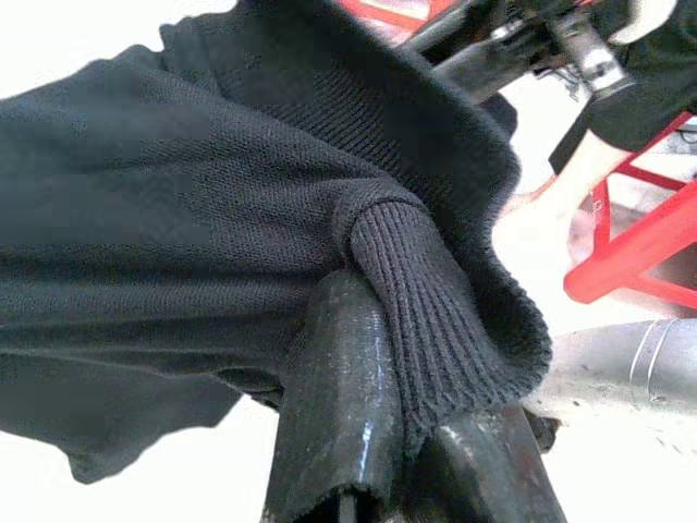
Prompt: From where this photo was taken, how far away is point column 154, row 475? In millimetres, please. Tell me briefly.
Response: Looks like 699 mm.

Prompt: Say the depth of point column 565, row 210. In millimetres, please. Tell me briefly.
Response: Roughly 931 mm.

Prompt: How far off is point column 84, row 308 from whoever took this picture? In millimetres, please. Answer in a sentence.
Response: Point column 84, row 308 sits about 100 mm away.

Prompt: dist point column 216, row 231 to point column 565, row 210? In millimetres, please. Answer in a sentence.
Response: I'd say 967 mm.

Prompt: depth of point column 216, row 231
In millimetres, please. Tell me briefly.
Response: Roughly 97 mm.

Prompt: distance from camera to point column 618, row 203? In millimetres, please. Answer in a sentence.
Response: The depth is 1101 mm.

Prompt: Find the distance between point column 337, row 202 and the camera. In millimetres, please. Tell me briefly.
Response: About 88 mm.

